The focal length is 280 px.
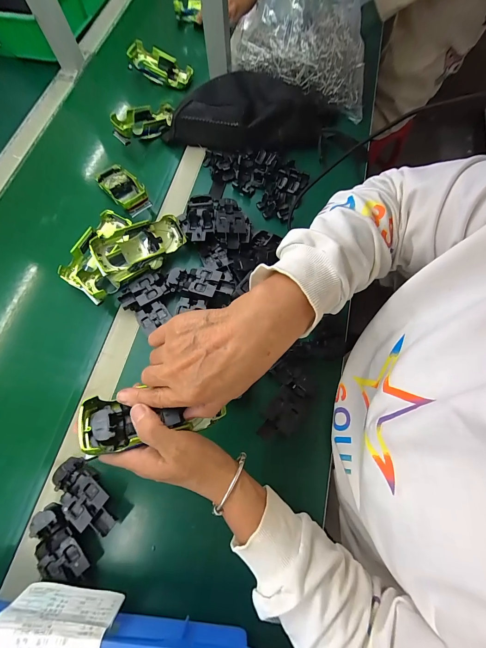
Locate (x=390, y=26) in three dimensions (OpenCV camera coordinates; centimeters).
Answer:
(36.1, -72.7, 69.2)

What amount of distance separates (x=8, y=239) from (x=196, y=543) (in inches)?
22.03

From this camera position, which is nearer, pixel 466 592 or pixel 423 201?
pixel 466 592

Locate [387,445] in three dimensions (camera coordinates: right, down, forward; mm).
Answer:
(119, 100, 233)

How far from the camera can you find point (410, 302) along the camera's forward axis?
26.5 cm

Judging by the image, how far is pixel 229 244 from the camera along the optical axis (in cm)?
42.1

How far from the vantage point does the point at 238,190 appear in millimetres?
502

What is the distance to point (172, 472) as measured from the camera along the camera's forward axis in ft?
0.813

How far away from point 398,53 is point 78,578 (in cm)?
123.2

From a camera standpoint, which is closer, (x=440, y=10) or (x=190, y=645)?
(x=190, y=645)

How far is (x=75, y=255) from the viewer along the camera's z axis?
0.447m

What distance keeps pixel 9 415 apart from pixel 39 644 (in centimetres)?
34.1

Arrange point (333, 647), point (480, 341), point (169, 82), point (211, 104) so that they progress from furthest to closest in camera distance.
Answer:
point (169, 82), point (211, 104), point (333, 647), point (480, 341)

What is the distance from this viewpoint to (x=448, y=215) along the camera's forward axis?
0.239 metres

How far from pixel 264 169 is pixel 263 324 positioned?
15.43 inches

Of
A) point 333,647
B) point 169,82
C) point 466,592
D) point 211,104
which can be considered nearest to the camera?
point 466,592

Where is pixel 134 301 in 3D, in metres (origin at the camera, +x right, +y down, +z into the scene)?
(-0.157, -0.033, 0.410)

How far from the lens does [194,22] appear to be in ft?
2.309

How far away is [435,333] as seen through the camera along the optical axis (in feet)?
0.773

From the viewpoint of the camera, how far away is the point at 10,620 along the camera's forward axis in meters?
0.254

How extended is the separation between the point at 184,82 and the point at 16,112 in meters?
0.364

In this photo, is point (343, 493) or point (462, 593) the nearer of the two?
point (462, 593)

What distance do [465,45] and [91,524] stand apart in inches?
52.20
